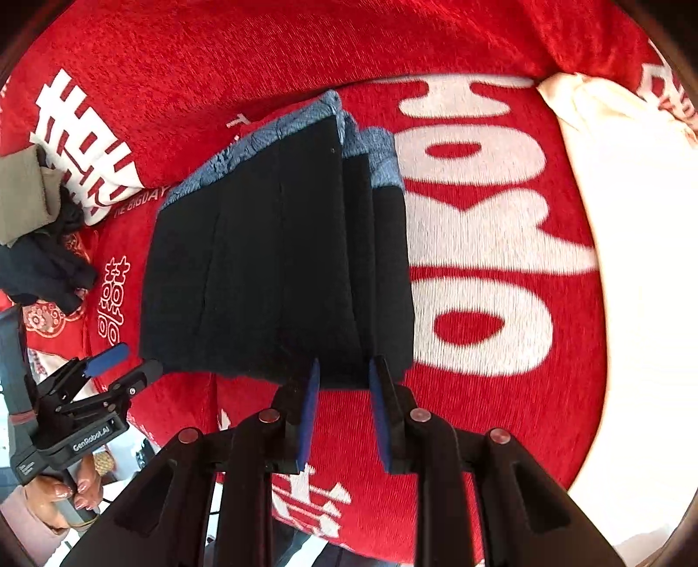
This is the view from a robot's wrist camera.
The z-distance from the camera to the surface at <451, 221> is 167 millimeters.
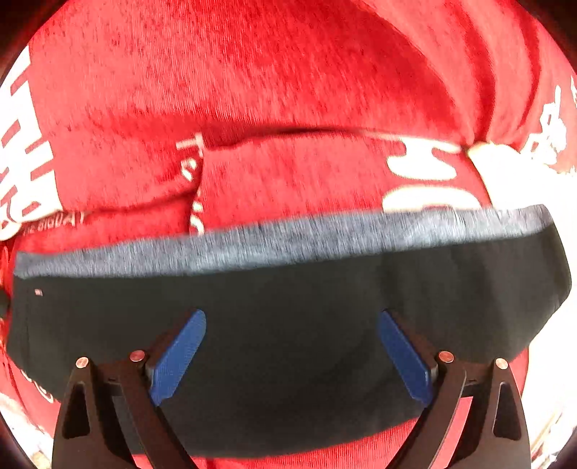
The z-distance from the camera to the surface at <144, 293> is 155 millimeters.
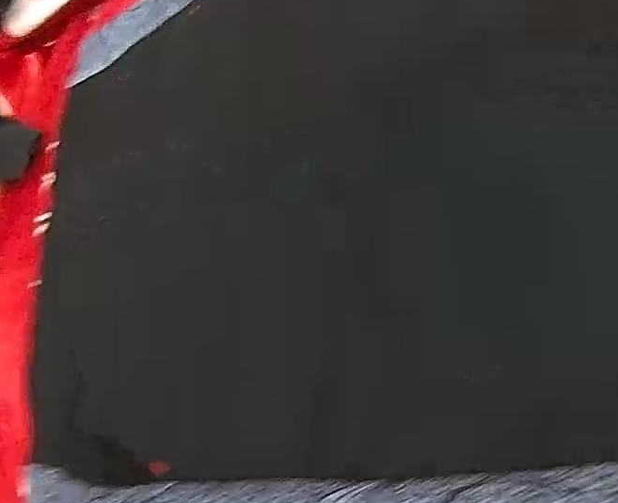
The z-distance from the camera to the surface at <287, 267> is 259 millimeters.
